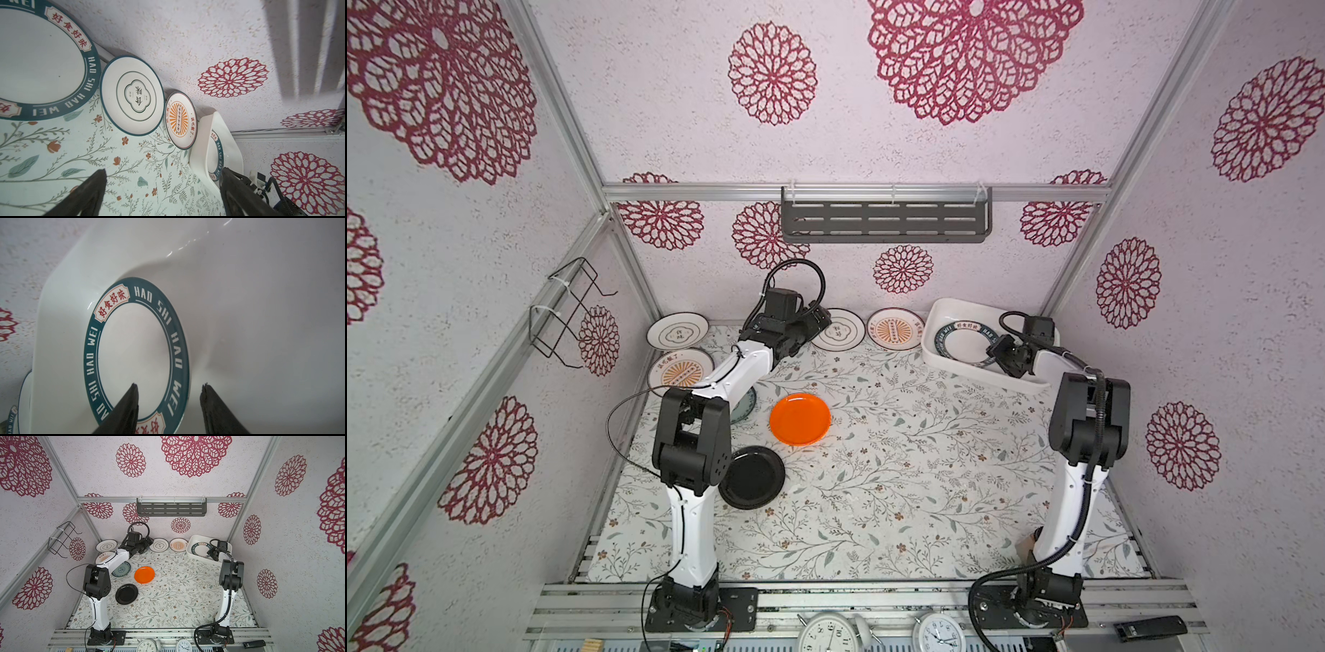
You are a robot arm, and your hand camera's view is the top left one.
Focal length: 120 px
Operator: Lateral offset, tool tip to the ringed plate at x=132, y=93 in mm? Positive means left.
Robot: 68
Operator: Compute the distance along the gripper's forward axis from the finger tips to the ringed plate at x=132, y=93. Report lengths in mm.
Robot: 214
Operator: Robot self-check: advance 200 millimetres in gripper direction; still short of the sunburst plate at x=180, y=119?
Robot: yes
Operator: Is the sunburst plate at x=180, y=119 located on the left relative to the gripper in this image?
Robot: no
